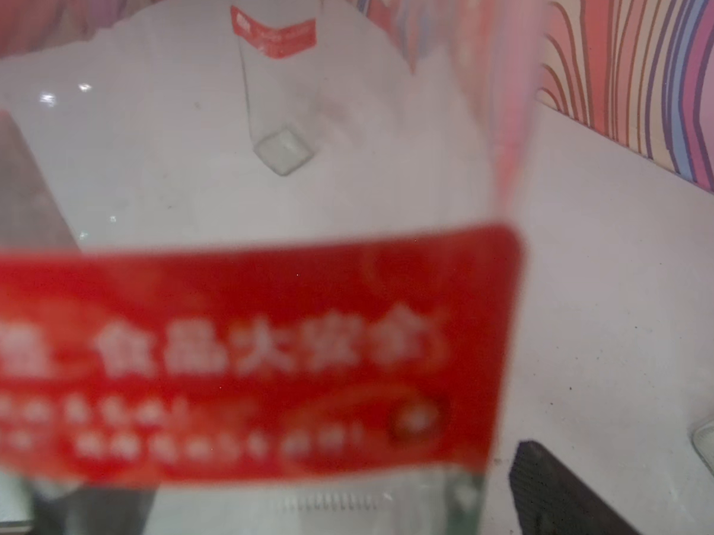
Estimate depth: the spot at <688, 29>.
The depth is 390 mm.
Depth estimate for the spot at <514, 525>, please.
The camera is 244 mm from the spot at <514, 525>.
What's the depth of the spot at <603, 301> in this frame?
Approximately 336 mm.
